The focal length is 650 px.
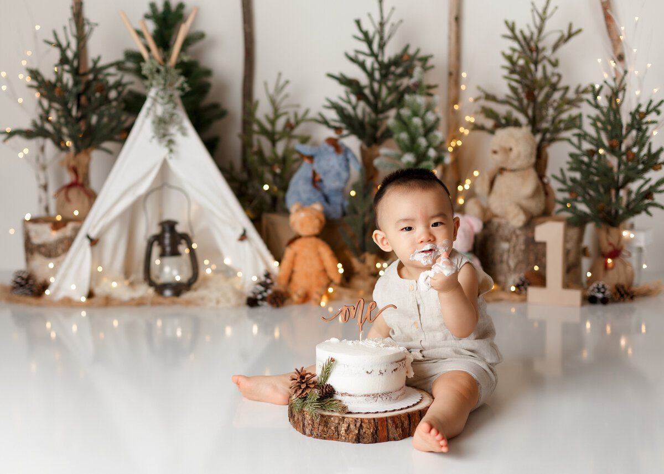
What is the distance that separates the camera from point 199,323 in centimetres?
340

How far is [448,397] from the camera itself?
1.81m

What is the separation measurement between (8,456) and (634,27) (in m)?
4.38

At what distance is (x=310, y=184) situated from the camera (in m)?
4.30

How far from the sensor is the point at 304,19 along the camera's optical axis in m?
4.90

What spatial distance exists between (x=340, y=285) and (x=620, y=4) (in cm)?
271

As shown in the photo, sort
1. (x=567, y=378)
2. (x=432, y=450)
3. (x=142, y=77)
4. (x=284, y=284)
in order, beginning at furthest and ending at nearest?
1. (x=142, y=77)
2. (x=284, y=284)
3. (x=567, y=378)
4. (x=432, y=450)

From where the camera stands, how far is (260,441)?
1.81 metres

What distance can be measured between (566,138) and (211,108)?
2485 mm

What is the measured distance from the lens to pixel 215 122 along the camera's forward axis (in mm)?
4988

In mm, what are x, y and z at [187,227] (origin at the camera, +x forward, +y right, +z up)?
(4520, -1003, 64)

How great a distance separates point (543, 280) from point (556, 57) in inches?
65.8

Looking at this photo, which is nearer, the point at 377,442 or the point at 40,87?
the point at 377,442

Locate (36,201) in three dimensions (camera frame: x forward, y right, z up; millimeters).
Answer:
(4875, -2215, 264)

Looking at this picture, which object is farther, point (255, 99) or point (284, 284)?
point (255, 99)

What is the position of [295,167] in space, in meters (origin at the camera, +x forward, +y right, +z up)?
(4.92, -0.28, 0.53)

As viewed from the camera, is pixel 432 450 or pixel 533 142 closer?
pixel 432 450

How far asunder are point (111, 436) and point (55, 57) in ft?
12.0

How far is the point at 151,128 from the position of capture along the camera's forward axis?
392 cm

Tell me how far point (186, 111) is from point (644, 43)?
3.19 meters

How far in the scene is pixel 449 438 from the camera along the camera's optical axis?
178 cm

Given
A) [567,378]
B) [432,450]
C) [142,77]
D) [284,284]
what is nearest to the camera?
[432,450]

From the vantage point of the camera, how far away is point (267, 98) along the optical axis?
195 inches
